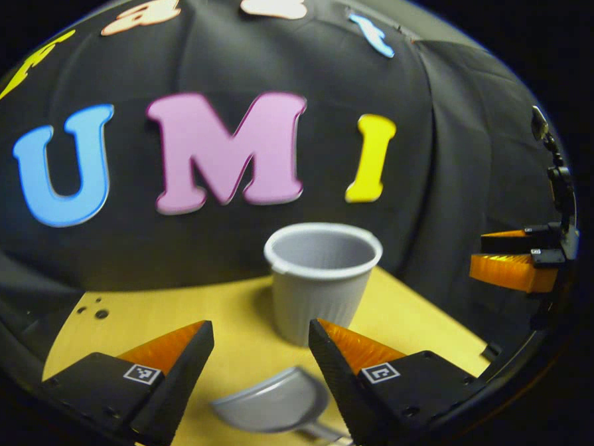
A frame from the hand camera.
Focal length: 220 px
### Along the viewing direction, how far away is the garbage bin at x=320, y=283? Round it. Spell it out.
Thirteen inches

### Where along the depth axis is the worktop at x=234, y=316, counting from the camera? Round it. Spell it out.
Twenty inches

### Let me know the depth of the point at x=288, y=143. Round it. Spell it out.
Eighteen inches

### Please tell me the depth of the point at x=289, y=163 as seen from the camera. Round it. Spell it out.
Nineteen inches

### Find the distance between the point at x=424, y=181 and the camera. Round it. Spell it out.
Thirty inches

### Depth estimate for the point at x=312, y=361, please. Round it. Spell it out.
Fifteen inches

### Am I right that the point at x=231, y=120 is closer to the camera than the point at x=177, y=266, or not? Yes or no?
Yes

